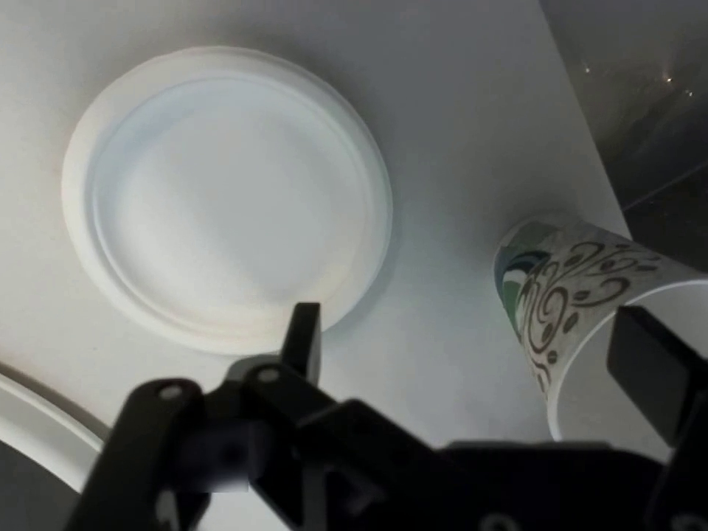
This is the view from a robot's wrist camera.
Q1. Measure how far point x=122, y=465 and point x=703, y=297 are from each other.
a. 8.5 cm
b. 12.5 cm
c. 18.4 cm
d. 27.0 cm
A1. c

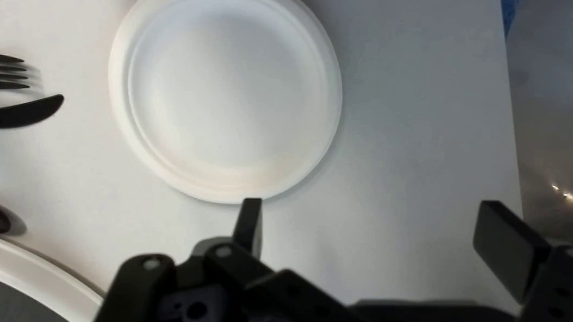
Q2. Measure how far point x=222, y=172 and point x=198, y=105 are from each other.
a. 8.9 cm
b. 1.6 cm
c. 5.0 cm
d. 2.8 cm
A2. c

